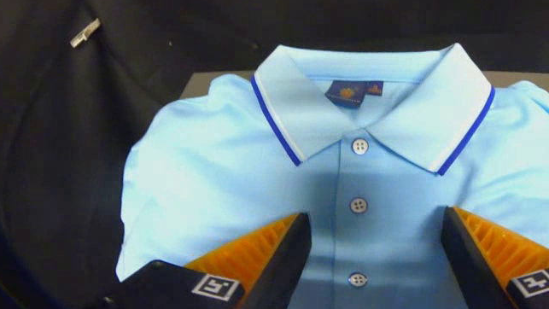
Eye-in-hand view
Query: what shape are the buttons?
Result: The buttons are round.
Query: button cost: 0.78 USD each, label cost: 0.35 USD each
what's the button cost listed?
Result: 0.78 USD each
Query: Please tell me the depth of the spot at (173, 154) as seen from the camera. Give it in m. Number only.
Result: 0.201
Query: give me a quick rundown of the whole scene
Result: A light blue polo shirt with a striped collar and white buttons is laid out in front of a black background. Two dark gripper fingers with orange pads and square markers reach in from the bottom of the view. A small metallic-looking item sits on the black material at the upper left.
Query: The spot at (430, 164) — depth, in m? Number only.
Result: 0.135
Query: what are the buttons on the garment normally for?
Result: They fasten the front opening of the garment closed.
